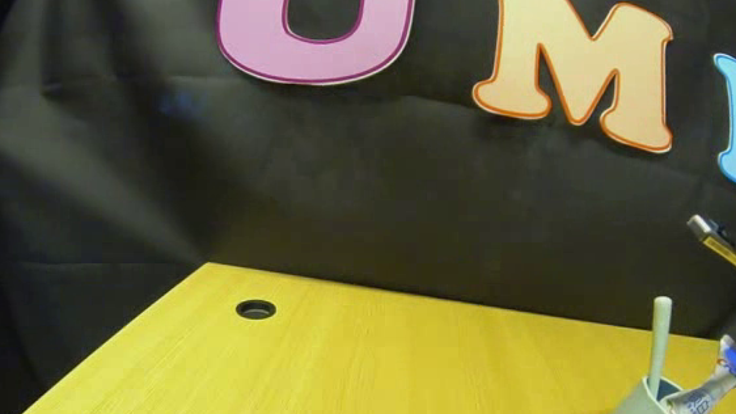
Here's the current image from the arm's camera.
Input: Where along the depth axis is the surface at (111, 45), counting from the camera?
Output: approx. 0.518 m
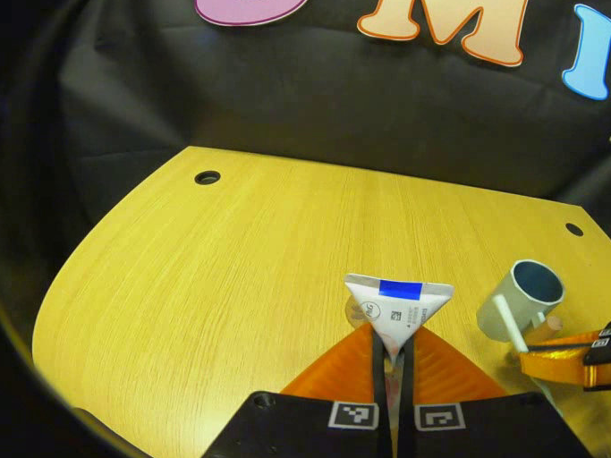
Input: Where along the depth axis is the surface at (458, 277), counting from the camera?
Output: approx. 0.386 m
